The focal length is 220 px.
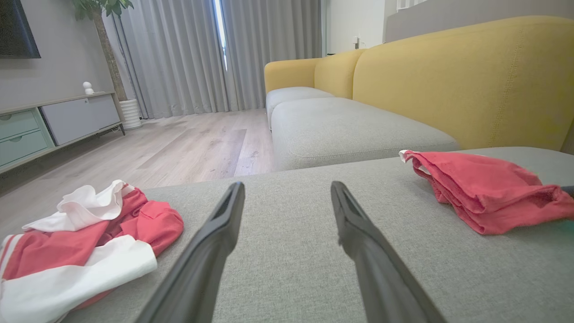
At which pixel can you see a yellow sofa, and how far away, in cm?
(448, 75), 75.9 cm

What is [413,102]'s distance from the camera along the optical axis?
3.131 feet

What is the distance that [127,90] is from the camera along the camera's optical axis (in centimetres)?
322.9

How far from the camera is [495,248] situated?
0.704ft

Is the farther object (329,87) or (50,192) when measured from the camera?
(329,87)

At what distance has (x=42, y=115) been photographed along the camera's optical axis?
61.90 inches

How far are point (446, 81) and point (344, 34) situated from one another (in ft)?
6.66

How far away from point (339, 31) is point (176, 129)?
223.7cm

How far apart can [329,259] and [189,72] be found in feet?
12.37

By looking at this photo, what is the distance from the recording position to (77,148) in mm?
2155

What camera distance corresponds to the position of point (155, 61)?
326.0 cm

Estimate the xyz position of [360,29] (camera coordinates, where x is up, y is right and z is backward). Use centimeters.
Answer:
(123.1, 68.5, -207.1)

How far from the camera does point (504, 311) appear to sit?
0.532 ft

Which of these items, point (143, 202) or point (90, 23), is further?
point (90, 23)

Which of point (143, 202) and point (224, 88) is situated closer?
point (143, 202)

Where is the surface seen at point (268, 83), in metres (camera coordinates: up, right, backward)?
(0.967, -0.224, -2.777)

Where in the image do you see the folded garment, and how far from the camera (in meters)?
(485, 193), 0.239 meters

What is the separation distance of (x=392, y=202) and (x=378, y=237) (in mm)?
253

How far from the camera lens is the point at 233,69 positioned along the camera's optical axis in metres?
3.42
